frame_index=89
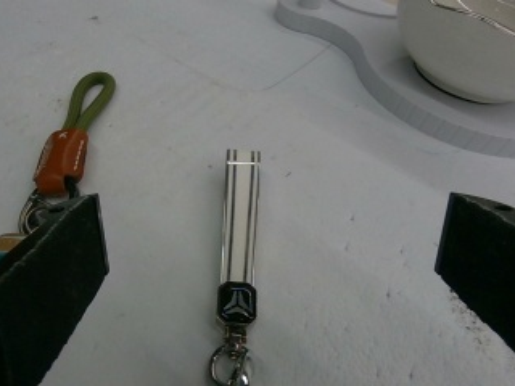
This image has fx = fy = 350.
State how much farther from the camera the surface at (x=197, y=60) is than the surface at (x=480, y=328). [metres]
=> The gap is 0.103 m.
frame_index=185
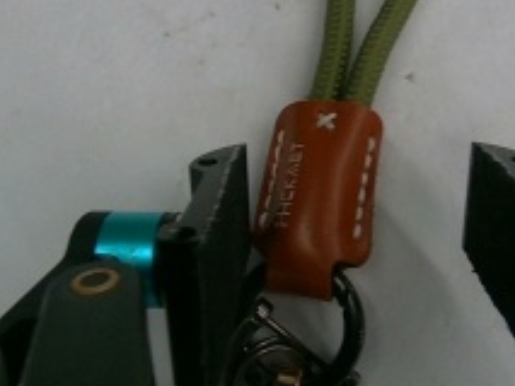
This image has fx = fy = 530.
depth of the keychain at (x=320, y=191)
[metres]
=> Somewhere near 0.103 m.
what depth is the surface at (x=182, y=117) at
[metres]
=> The depth is 0.124 m.
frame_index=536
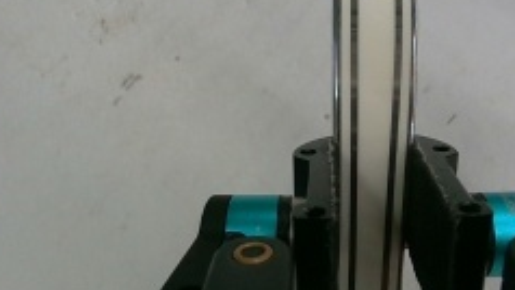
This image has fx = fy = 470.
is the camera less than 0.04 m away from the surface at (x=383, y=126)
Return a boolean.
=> False
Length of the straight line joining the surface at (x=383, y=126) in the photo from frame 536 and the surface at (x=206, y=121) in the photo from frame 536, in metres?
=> The distance is about 0.108 m.
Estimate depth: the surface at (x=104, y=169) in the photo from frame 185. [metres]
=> About 0.121 m.
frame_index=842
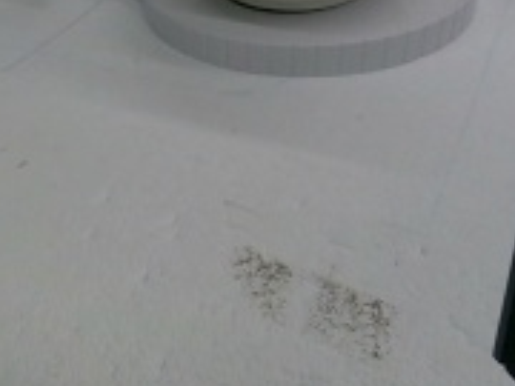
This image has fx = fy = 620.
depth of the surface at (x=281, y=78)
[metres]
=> The surface at (x=281, y=78) sits about 0.285 m away.
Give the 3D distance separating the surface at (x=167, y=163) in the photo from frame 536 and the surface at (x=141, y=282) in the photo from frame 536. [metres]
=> That's roughly 0.044 m.
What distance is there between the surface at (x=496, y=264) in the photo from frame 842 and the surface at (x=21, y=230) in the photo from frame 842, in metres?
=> ~0.155 m
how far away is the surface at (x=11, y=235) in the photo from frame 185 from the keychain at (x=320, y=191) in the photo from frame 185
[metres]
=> Straight line: 0.068 m.
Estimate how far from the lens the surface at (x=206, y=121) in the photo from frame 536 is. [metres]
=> 0.185 m or so.
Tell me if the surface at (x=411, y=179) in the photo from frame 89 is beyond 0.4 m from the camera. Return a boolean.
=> False
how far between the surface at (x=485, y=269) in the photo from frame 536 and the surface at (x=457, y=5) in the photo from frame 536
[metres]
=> Around 0.135 m.
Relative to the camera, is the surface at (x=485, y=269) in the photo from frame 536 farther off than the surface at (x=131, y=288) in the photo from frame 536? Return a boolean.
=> False
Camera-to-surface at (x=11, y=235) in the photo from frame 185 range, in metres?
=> 0.118 m or so.
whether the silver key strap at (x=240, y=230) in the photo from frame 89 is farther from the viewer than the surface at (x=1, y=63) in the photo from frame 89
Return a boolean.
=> False
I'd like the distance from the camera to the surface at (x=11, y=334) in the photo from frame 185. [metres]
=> Around 0.068 m.
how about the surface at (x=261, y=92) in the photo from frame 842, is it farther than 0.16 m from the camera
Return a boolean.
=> True
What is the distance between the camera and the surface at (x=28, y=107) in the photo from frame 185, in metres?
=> Around 0.126 m.
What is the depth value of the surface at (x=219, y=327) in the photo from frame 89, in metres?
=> 0.143 m or so.
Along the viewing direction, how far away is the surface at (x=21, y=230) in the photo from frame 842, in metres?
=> Looks like 0.209 m.
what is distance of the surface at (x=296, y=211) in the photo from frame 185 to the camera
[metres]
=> Roughly 0.095 m.
